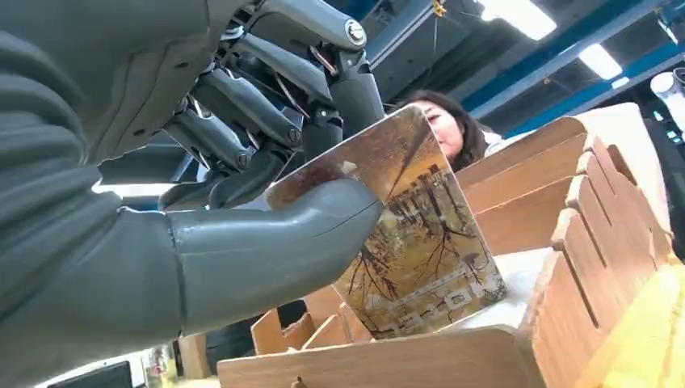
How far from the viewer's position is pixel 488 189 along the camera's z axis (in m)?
0.204

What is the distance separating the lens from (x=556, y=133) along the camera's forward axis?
18.0 centimetres

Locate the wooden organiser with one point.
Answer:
(517,203)

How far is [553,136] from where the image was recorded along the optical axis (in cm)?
18.1

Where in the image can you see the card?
(421, 243)

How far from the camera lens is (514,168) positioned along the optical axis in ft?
0.633
